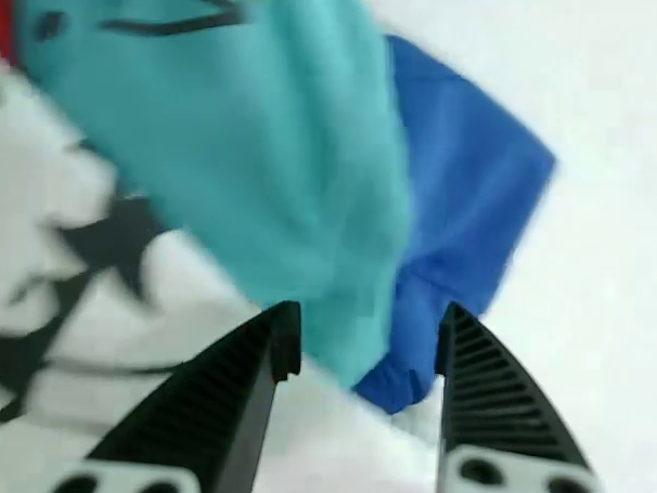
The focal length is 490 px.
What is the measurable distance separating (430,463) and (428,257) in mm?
97

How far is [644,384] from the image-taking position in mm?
192

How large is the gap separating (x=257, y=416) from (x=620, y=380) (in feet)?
0.515

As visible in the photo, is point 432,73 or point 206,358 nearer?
point 206,358

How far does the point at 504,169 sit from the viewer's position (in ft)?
0.563

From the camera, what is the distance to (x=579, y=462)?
0.259 feet

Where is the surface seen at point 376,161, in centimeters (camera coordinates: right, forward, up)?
(1.6, 15.8, 2.7)

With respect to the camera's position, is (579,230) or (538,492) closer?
(538,492)

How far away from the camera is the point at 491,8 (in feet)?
0.552

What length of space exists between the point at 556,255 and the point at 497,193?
0.037 m

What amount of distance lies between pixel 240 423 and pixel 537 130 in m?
0.145

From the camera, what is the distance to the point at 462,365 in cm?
10.5

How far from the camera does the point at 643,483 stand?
0.199 meters

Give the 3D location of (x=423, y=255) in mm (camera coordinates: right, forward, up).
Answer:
(34, 174, -3)

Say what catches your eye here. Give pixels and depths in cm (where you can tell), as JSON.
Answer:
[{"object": "blue shirt", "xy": [463, 195], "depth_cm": 17.1}, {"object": "teal shirt", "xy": [268, 139]}]

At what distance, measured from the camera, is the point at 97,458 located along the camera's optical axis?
0.265ft

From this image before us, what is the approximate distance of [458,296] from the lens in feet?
0.600

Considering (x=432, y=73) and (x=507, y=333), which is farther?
(x=507, y=333)
